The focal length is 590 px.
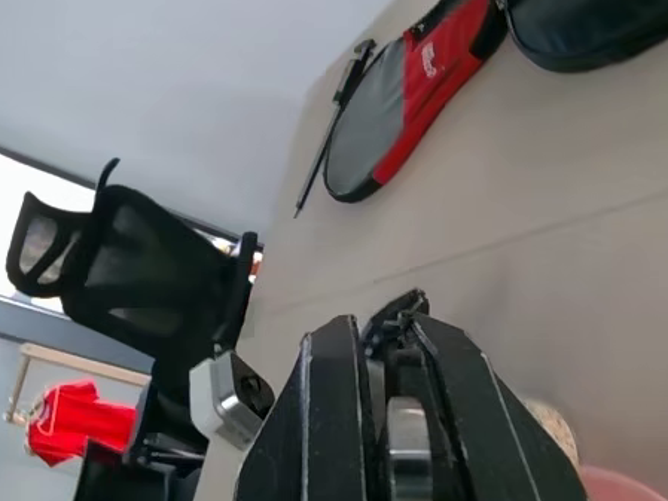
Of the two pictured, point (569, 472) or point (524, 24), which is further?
point (524, 24)

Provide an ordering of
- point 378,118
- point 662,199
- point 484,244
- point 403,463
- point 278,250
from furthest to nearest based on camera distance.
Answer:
1. point 278,250
2. point 378,118
3. point 484,244
4. point 662,199
5. point 403,463

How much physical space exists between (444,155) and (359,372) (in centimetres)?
45.5

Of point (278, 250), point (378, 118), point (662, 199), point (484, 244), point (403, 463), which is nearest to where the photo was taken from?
point (403, 463)

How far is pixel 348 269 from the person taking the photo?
0.579 metres

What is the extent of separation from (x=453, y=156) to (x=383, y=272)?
113 mm

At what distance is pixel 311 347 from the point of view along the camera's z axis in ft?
0.265

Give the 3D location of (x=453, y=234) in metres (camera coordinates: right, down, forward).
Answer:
(0.090, -0.012, 0.449)

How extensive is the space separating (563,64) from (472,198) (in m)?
0.109

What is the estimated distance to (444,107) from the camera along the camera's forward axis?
536 mm

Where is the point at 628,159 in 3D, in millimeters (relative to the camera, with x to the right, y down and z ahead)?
(161, -49, 328)

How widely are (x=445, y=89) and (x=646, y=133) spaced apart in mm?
223

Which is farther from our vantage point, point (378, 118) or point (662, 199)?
point (378, 118)

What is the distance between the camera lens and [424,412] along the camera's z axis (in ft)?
0.225

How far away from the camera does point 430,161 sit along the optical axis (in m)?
0.522

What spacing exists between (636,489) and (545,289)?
0.523 ft

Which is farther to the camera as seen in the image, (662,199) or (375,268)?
(375,268)

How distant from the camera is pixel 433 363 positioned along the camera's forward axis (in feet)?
0.255

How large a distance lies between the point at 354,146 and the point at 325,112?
8.58 inches

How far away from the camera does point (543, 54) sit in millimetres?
394

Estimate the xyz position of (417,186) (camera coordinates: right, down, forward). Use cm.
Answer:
(7.4, -5.6, 52.6)

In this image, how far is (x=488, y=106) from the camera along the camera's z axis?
0.477m

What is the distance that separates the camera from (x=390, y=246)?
0.524 metres
